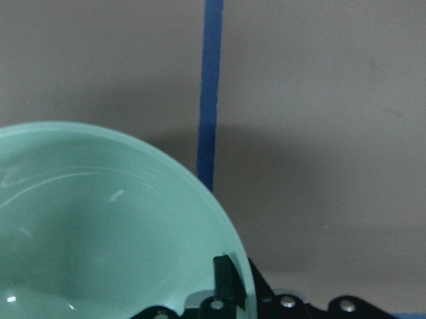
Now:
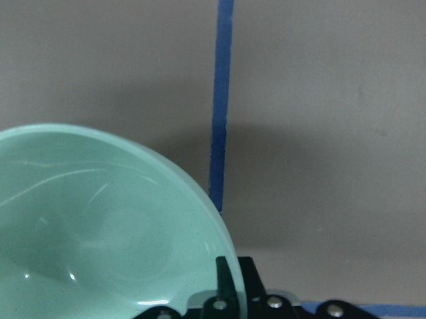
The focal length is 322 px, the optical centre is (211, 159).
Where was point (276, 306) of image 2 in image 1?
on the gripper
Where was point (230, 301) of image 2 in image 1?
on the gripper
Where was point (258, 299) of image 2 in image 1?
on the gripper
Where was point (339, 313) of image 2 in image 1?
on the gripper
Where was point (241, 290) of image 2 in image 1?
on the gripper
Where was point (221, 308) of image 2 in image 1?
on the gripper
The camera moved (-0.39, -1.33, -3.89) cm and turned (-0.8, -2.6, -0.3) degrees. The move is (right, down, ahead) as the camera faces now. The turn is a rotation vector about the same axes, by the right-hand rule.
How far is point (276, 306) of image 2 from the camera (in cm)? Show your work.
Match in image 1: it moves with the camera, so can't triangulate
Estimated depth ≈ 11.1 cm
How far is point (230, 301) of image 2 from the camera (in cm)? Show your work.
Match in image 1: it moves with the camera, so can't triangulate
Estimated depth ≈ 11.5 cm
